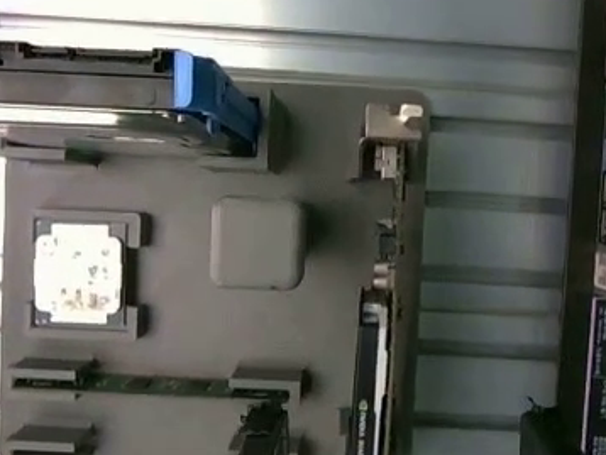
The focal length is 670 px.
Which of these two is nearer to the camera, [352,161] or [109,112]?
[109,112]

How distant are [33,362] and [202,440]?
94mm

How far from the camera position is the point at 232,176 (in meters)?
0.35

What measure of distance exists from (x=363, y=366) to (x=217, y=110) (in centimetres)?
12.4

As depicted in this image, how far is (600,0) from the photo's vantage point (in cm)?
32.1

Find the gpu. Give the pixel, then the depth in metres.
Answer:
(369, 398), 0.274 metres

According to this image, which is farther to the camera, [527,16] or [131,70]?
[527,16]

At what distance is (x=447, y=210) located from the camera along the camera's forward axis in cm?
34.8

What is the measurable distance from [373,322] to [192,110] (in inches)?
4.80

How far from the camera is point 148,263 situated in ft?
1.16

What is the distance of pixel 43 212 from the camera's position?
346mm

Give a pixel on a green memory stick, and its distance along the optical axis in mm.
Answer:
(148, 383), 342 mm

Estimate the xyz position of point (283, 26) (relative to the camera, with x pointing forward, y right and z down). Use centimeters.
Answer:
(35.1, -1.0, -10.6)

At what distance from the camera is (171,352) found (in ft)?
1.17

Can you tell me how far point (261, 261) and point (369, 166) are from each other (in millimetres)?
119

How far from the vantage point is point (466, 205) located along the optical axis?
0.35 metres

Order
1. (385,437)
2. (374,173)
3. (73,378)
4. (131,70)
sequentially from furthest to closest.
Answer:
(73,378) → (374,173) → (385,437) → (131,70)

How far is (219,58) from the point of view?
0.36 m

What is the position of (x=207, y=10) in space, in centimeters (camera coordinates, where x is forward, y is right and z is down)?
(35.5, -4.9, -11.4)
